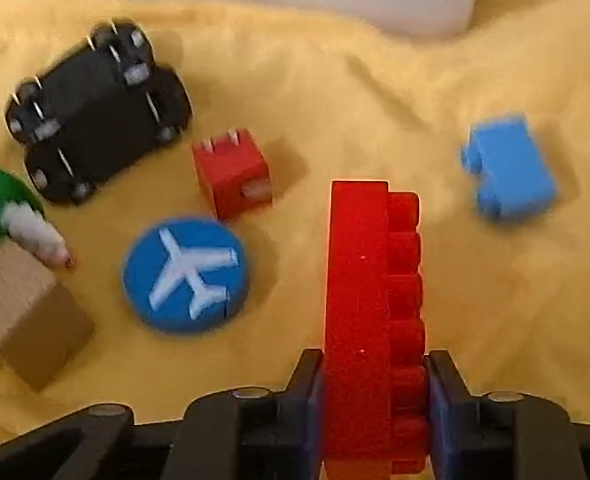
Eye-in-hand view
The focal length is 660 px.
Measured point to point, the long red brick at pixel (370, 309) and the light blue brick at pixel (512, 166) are 10 cm apart.
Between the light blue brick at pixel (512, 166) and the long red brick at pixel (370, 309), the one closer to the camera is the long red brick.
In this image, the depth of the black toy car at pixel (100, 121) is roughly 23 cm.
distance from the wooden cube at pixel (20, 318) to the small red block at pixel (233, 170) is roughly 8 cm
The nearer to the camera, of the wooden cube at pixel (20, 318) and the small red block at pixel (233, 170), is the wooden cube.
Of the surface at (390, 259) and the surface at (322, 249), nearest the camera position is the surface at (390, 259).
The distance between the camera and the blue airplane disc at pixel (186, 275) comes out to 20 cm.
